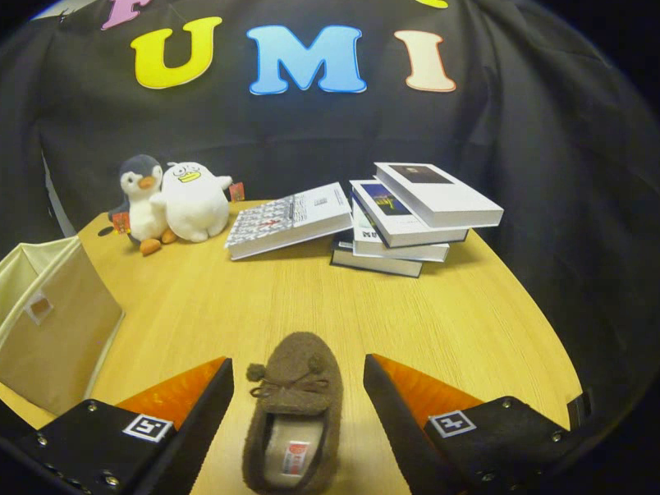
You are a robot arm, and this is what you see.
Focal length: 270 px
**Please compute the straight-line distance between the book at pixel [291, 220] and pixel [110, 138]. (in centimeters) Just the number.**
74.3

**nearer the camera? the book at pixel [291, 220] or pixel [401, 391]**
pixel [401, 391]

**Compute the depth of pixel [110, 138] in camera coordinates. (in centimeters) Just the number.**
59.2

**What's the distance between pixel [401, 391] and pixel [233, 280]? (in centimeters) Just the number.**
38.3

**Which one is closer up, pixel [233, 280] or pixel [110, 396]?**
pixel [110, 396]

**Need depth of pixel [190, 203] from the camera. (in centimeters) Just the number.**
48.7

